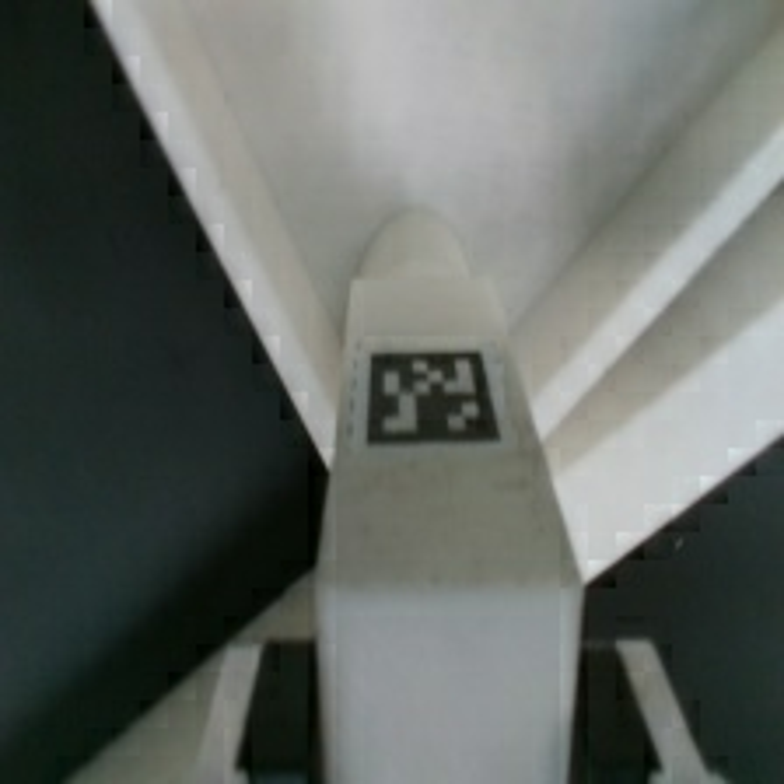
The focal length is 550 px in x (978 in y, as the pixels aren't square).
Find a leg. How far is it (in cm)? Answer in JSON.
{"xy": [435, 526], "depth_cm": 6.5}
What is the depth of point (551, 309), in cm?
14.4
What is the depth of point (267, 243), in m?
0.126
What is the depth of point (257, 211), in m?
0.127
